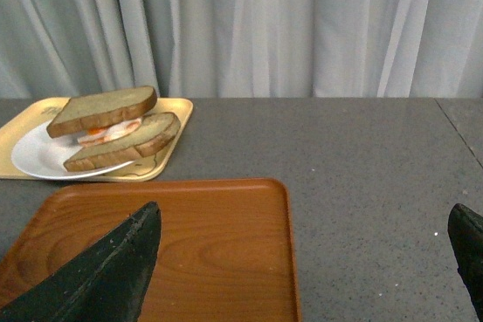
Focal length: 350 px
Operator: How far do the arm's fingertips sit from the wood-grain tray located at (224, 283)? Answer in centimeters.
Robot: Around 28.5cm
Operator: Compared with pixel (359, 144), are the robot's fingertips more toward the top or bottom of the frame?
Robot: Bottom
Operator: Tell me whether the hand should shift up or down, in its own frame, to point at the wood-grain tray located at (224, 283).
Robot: Down
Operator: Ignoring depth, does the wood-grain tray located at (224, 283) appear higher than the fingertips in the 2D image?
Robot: No
